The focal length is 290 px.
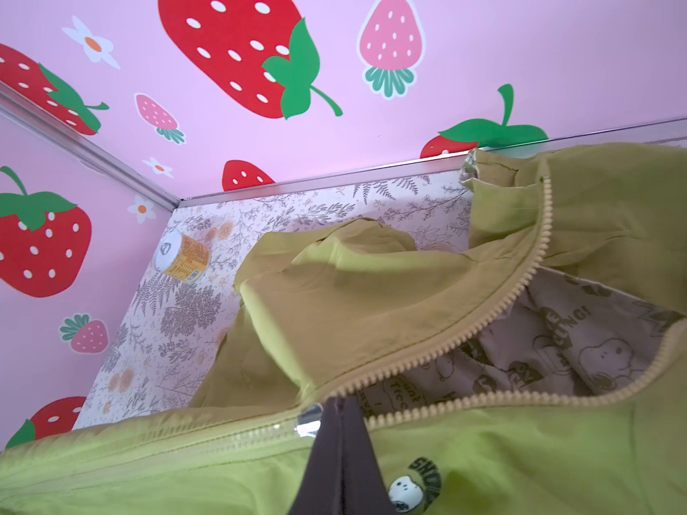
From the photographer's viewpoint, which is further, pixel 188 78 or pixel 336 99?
pixel 188 78

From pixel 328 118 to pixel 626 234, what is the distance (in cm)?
33.6

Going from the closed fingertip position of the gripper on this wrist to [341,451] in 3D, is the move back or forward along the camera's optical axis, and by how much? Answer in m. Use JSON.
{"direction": "back", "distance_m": 0.024}

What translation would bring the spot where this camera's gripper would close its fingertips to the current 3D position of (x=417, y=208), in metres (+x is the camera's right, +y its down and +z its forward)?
(0.094, -0.107, 0.270)

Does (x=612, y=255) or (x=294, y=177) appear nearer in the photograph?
(x=612, y=255)

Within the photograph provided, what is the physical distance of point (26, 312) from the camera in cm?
53.9

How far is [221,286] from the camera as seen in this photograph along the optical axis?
49.6cm

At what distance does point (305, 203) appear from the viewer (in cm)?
47.4

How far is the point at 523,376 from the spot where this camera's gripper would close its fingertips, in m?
0.217

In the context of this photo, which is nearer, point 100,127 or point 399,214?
point 399,214

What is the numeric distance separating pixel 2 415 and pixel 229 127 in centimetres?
62.7

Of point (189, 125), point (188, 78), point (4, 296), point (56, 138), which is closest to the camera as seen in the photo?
point (188, 78)

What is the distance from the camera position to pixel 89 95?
46.7cm

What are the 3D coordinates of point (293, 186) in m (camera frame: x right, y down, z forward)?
(-0.091, -0.120, 0.519)

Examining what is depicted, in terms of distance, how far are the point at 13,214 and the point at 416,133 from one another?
71.5 cm

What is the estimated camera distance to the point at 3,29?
38.7cm

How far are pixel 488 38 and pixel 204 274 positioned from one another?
52.3cm

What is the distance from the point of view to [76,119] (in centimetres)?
53.4

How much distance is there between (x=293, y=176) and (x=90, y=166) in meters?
0.458

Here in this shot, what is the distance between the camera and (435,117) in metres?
0.347

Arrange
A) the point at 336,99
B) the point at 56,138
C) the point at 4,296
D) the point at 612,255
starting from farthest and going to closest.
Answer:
the point at 56,138, the point at 4,296, the point at 336,99, the point at 612,255

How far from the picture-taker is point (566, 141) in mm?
322

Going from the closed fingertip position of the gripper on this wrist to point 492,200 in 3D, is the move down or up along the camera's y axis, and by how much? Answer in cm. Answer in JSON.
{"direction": "up", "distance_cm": 9.7}

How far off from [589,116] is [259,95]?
38.7cm

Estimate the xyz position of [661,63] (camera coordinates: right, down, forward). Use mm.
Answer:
(273, -156, 246)

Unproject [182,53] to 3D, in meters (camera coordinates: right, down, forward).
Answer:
(-0.204, -0.242, 0.360)

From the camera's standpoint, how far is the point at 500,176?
0.298 m
